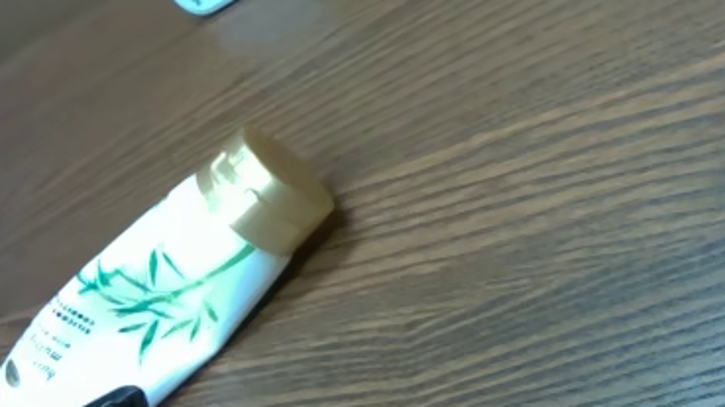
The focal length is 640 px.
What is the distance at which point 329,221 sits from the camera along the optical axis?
27.6 centimetres

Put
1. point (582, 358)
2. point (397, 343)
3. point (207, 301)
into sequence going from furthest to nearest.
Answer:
point (207, 301) > point (397, 343) > point (582, 358)

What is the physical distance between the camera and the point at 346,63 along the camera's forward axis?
0.335 metres

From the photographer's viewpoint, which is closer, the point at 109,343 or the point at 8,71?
the point at 109,343

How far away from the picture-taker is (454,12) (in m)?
0.302

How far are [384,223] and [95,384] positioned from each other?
130 mm

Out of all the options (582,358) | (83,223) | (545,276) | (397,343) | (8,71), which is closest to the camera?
(582,358)

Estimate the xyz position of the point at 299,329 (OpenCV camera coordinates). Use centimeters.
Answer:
(-2.3, 4.8, 25.2)

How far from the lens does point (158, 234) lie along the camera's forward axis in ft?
0.832

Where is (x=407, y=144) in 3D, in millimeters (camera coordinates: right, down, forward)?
(20, -25, 271)

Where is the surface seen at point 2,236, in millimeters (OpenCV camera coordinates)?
(-243, 22, 478)

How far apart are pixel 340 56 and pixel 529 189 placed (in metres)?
0.160

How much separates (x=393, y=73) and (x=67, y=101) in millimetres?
360

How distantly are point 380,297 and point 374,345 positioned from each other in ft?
0.060

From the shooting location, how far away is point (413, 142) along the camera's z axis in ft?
0.884

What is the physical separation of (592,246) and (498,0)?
5.64 inches

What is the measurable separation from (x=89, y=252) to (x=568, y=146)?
0.287 m

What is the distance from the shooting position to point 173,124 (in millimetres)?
416

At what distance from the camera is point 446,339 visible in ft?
0.682

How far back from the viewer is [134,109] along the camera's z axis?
466mm

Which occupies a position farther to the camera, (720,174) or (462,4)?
(462,4)

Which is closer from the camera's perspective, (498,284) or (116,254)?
(498,284)

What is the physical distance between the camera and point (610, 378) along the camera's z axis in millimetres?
168
